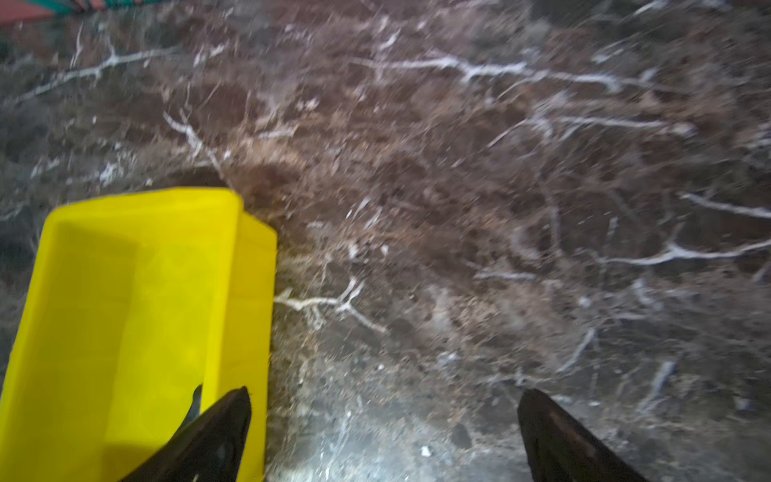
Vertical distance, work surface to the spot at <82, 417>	26 millimetres
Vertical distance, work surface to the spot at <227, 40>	0 millimetres
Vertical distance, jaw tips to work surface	137 millimetres
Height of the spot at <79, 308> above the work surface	44 millimetres
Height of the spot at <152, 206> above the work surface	70 millimetres
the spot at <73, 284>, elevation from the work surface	53 millimetres
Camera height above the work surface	238 millimetres
